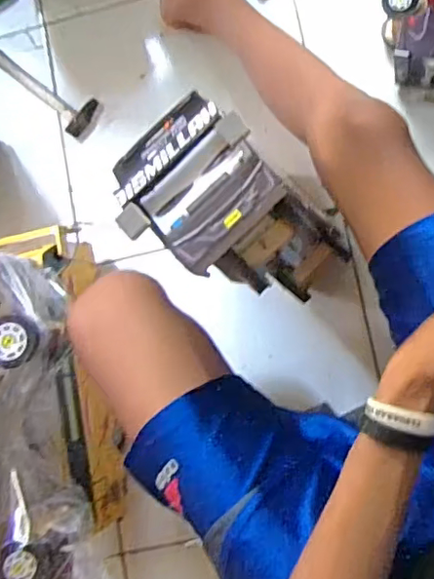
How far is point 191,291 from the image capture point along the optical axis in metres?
0.841

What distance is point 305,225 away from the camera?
475 mm

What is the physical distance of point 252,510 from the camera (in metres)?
0.492

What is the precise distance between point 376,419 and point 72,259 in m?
0.511

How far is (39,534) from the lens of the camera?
0.606 m

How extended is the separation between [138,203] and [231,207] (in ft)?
0.243

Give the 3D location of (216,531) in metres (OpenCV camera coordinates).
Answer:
(0.008, 0.191, 0.491)

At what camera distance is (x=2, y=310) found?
626 mm

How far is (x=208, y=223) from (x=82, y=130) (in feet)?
1.702

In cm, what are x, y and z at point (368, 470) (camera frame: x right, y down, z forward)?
(10.5, 11.9, 37.7)

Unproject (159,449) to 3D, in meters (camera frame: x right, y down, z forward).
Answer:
(-0.040, 0.130, 0.514)

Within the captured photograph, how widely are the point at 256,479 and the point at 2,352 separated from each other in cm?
27.8

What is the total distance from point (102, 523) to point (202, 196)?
464 mm

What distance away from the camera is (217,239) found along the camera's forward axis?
0.430 metres

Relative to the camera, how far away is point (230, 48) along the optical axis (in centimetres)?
71.4

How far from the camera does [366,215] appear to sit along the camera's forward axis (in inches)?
19.67

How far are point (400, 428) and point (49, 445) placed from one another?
41.6 cm

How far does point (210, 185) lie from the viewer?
441mm
